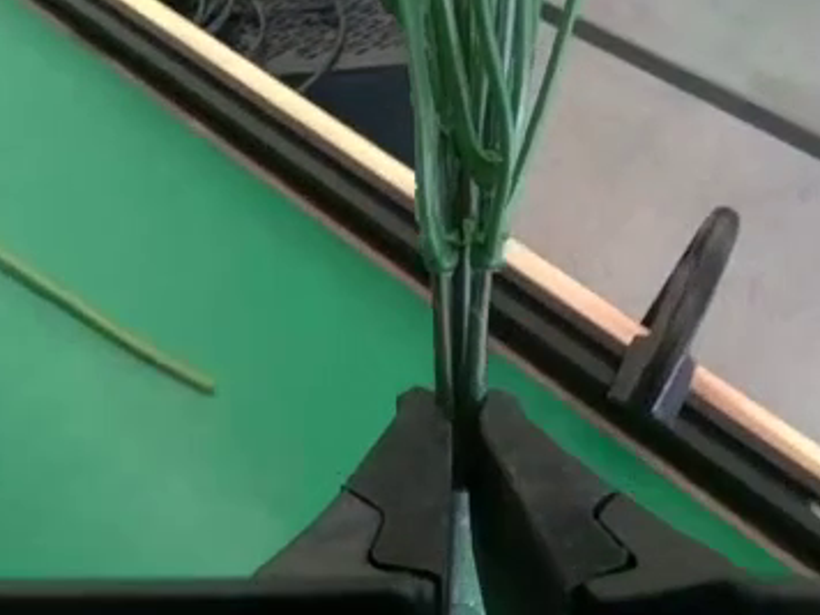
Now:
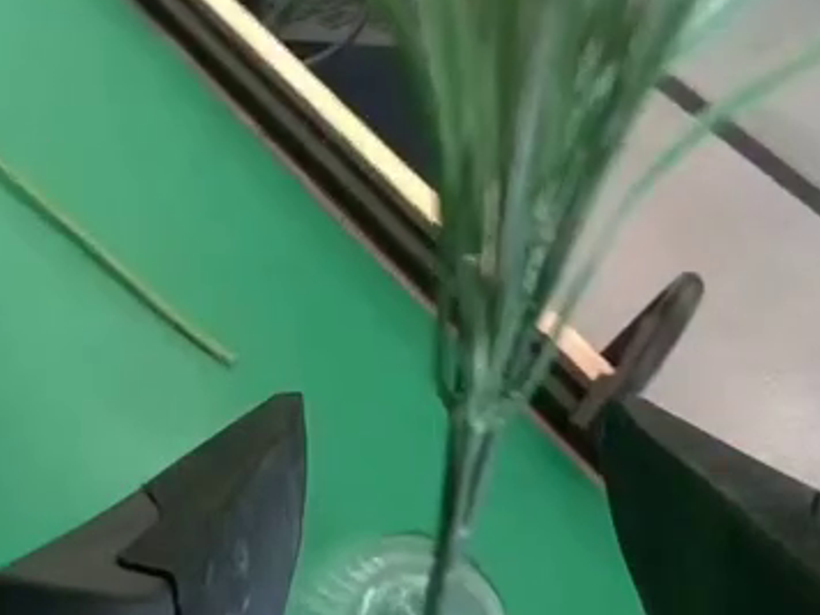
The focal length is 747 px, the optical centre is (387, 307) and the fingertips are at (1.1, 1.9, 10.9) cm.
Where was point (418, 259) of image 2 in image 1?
[406, 244]
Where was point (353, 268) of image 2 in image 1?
[339, 267]
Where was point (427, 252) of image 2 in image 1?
[418, 235]
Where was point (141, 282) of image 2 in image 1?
[105, 318]
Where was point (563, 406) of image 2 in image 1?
[600, 381]
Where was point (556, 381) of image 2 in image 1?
[585, 353]
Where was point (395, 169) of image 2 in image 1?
[372, 154]
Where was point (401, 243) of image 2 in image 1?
[390, 232]
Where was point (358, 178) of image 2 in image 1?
[341, 176]
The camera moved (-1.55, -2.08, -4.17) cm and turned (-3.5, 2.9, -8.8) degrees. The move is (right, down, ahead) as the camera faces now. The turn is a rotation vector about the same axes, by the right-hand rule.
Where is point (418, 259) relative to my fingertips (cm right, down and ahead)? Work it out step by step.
Same point in image 1: (406, 244)
Lens distortion: small
With the camera's turn undone = (406, 244) rotated by (3.5, -2.9, 8.8) degrees = (381, 199)
Shift in y = 199 - 259 = -60 px
Pixels from centre = 199 - 307 = -108 px
Depth = (focal length · move down - pixels from centre · move ahead) / shift = (747 · (-2.08) - (-108) · (-4.17)) / (-60) = (-1553.76 - 450.36) / (-60) = -2004.12 / (-60) = 33.4 cm
Right of the camera = (x - centre x) · depth / focal length = (418 - 387) · 33.4 / 747 = 1.4 cm
Down from the camera = (y - centre y) · depth / focal length = (259 - 307) · 33.4 / 747 = -2.1 cm
From the fingertips = (right, down, depth) - fingertips = (1.4, -2.1, 33.4) - (1.1, 1.9, 10.9) = (0.3, -4.0, 22.5) cm
Would closing now pinch that exact spot? no
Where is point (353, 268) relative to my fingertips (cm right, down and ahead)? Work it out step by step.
Same point in image 1: (339, 267)
Lens distortion: small
With the camera's turn undone = (339, 267) rotated by (3.5, -2.9, 8.8) degrees = (311, 211)
Shift in y = 211 - 268 = -57 px
Pixels from centre = 211 - 307 = -96 px
Depth = (focal length · move down - pixels from centre · move ahead) / shift = (747 · (-2.08) - (-96) · (-4.17)) / (-57) = (-1553.76 - 400.32) / (-57) = -1954.08 / (-57) = 34.3 cm
Right of the camera = (x - centre x) · depth / focal length = (353 - 387) · 34.3 / 747 = -1.6 cm
Down from the camera = (y - centre y) · depth / focal length = (268 - 307) · 34.3 / 747 = -1.8 cm
From the fingertips = (right, down, depth) - fingertips = (-1.6, -1.8, 34.3) - (1.1, 1.9, 10.9) = (-2.7, -3.7, 23.4) cm
Would closing now pinch that exact spot? no
